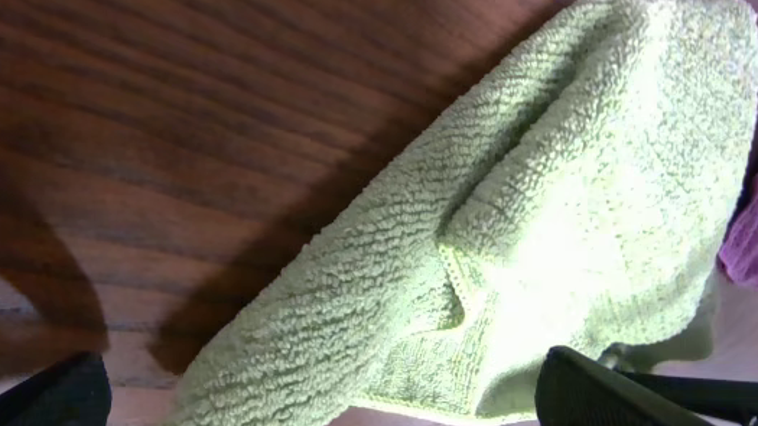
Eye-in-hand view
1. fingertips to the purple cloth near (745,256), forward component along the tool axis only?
8.5in ahead.
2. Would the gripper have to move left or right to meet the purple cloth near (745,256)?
Should be right.
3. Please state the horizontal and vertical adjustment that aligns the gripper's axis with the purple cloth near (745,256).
Shift 12.2in right and 4.2in down.
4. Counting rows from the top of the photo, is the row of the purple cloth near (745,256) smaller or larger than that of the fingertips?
The row number is smaller for the purple cloth near (745,256).
